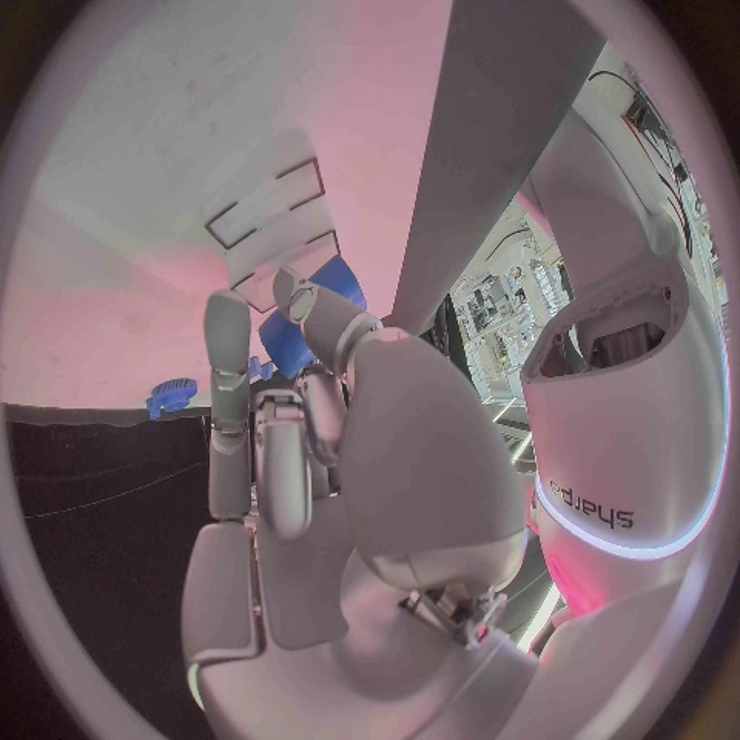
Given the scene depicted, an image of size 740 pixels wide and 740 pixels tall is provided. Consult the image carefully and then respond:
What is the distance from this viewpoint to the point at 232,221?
0.075 meters

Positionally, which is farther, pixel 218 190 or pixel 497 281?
pixel 497 281

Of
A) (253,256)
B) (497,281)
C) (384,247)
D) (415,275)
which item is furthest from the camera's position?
(497,281)

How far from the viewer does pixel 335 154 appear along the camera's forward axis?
0.080 metres

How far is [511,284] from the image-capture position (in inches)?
98.33

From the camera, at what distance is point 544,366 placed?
191 mm

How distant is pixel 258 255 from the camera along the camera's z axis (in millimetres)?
97

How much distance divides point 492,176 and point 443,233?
2.62 inches

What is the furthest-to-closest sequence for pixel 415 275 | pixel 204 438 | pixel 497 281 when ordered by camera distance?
pixel 497 281 > pixel 204 438 > pixel 415 275

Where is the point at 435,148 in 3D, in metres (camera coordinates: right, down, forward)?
(0.044, -0.105, 0.093)

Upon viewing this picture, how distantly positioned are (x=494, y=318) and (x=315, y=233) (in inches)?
136.59

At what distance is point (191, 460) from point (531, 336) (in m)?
3.834

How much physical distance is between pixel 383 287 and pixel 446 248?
0.272 ft

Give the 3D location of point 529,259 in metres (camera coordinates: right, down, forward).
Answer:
(2.055, -1.075, 1.927)

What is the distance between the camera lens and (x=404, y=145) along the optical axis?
0.284ft

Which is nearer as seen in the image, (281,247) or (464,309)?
(281,247)

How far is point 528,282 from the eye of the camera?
2050mm

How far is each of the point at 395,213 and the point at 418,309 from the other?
272mm

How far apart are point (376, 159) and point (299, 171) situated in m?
0.046

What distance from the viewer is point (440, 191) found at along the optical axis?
128 mm

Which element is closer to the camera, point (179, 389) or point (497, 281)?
point (179, 389)

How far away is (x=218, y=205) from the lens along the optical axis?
0.068 meters

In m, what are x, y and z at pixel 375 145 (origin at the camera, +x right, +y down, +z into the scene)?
(0.007, -0.091, 0.082)
